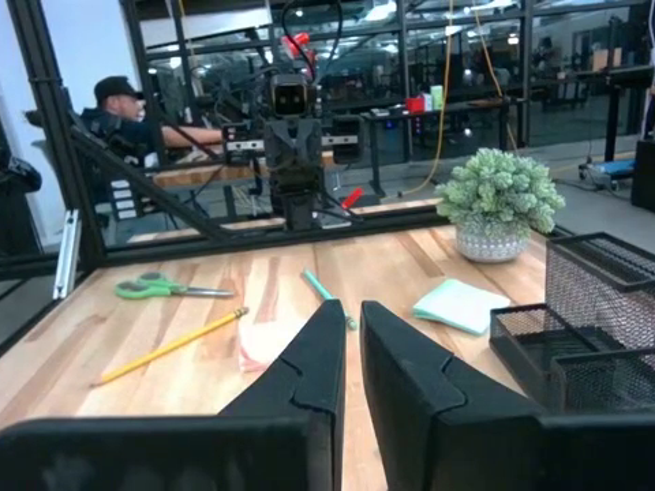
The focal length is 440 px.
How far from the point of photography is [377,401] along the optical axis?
0.297 feet

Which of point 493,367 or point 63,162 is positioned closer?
point 493,367

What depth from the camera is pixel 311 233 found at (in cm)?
76.0

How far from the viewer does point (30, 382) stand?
43.8 cm

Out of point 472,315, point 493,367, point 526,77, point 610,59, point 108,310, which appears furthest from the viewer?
point 526,77

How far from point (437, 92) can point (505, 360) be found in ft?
13.228

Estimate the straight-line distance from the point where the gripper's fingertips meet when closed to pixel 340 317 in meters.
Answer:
0.016

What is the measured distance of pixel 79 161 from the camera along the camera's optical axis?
0.698 meters

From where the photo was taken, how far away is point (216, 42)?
140.97 inches

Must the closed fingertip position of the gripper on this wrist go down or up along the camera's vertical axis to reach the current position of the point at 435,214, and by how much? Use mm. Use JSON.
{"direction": "up", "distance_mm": 72}

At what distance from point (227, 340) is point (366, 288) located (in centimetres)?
18.7

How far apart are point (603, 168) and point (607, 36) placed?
1.175 m

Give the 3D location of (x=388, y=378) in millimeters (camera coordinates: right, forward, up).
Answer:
(11, 83, -25)

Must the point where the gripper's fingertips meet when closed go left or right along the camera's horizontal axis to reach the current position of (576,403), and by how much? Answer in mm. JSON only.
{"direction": "right", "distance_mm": 162}

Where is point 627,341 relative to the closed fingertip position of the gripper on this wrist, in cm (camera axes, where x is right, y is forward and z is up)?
(21.3, 22.1, -5.3)

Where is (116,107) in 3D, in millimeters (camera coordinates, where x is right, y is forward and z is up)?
(-996, 2063, 654)

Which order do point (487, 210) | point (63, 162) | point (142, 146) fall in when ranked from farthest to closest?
1. point (142, 146)
2. point (63, 162)
3. point (487, 210)

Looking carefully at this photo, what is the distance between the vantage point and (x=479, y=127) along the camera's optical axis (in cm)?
455.1

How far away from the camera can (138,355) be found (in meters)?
0.469

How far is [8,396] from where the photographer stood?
16.51 inches

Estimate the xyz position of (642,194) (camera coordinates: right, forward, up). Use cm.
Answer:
(228.6, 323.8, 37.2)

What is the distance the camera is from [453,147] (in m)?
4.615

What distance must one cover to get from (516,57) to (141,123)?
3704 mm

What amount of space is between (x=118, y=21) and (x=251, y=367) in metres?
3.847

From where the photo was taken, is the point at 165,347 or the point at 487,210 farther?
the point at 487,210

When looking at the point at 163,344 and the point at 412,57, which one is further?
the point at 412,57

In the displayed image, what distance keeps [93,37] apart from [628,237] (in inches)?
160.12
